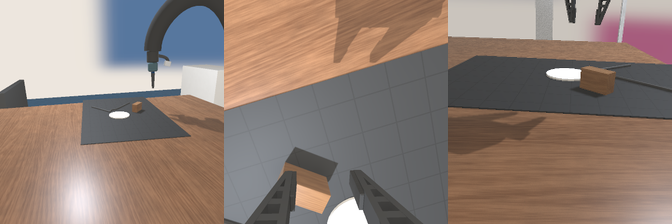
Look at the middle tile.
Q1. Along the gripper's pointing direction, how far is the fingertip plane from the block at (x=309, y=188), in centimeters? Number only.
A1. 7.8

